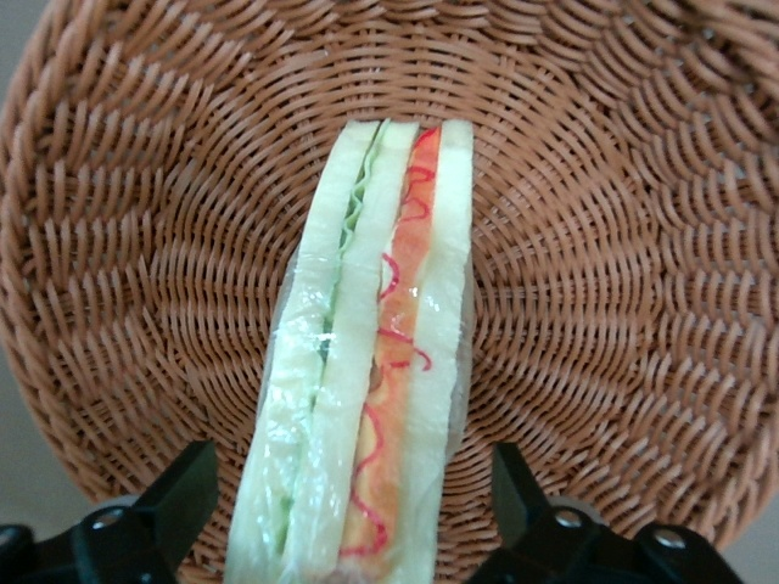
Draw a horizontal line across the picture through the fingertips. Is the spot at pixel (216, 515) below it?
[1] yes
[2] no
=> 1
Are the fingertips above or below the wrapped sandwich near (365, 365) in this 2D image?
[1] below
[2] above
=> 1
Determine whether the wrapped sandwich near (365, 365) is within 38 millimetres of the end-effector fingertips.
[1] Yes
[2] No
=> 2
